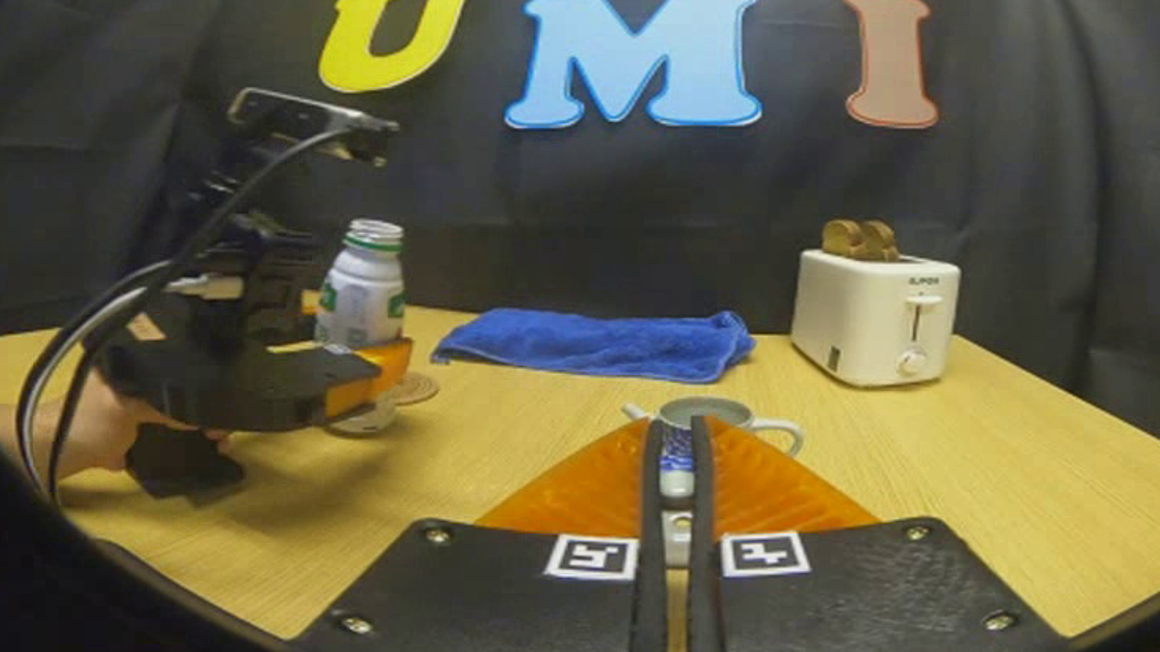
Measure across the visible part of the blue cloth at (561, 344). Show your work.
Real span: about 35.1 cm
Opposite edges: (440, 343), (752, 348)
Span in the image = sqrt((752 - 440)^2 + (348 - 343)^2) = 312 px
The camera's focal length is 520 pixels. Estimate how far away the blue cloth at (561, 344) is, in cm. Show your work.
Distance = focal length * real span / span in the image = 520 * 35.1 / 312 = 58.5 cm
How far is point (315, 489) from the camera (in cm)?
24.6
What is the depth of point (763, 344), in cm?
66.5
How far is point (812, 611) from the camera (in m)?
0.055
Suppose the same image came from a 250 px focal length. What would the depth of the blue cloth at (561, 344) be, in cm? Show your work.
Distance = focal length * real span / span in the image = 250 * 35.1 / 312 = 28.1 cm
